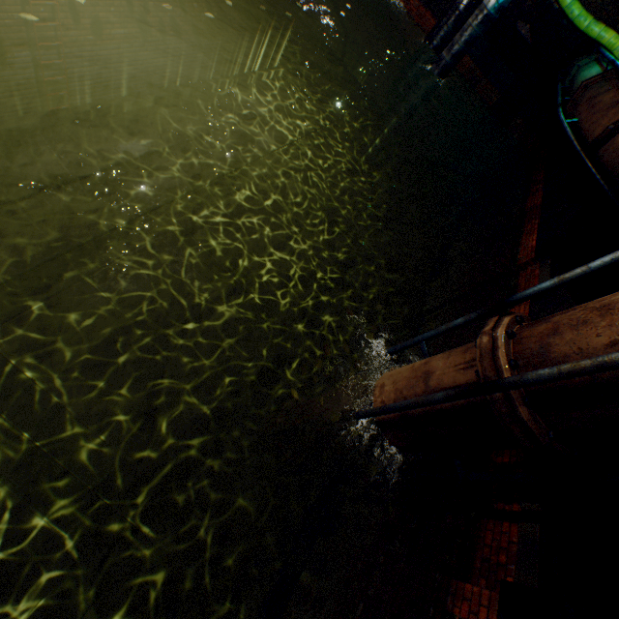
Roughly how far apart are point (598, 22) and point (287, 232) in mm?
11902

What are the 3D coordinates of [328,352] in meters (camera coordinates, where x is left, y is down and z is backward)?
(-0.23, 0.53, -3.78)

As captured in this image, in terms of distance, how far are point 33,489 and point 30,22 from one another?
7630mm

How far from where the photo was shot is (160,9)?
666 centimetres

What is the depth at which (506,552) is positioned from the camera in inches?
137

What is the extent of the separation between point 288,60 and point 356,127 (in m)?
4.18

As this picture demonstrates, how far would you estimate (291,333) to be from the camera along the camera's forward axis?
27.6ft

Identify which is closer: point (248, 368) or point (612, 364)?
point (612, 364)

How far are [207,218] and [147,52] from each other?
383 cm

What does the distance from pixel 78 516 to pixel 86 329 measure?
3.28 metres

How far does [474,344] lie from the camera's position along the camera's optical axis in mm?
2811

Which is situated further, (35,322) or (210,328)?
(210,328)

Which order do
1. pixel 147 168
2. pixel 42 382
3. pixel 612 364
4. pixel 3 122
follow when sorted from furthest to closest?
pixel 147 168, pixel 3 122, pixel 42 382, pixel 612 364

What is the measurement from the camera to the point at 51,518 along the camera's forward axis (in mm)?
4859

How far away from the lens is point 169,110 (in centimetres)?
855

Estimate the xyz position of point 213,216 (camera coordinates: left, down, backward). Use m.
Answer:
(2.73, -2.65, -8.79)

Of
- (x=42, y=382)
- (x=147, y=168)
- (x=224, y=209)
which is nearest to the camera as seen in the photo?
(x=42, y=382)

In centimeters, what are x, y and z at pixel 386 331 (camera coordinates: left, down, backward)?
(-236, 67, -948)

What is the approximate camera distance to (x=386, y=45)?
1352 centimetres

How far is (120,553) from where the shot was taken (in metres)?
5.05

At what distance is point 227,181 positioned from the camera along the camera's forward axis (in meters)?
9.44

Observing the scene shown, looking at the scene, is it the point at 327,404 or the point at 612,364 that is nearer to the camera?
the point at 612,364

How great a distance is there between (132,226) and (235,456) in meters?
5.76
